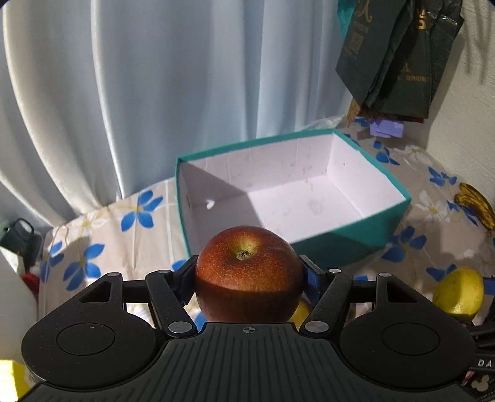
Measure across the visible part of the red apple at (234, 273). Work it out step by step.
Real size ~ 5.4 cm
Endpoints: (195, 273), (303, 275)
Size in pixels = sqrt((303 - 195)**2 + (275 - 273)**2) = 108 px
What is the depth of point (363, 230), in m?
0.24
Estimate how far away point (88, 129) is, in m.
0.32
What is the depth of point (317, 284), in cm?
10.5
